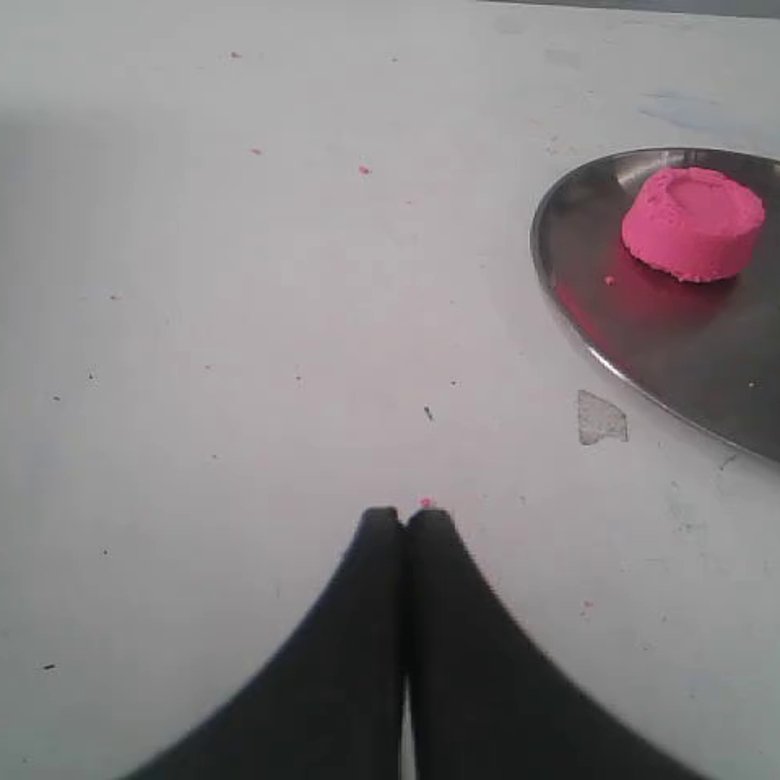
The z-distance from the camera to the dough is 39.8 cm.
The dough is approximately 6.3 cm in width.
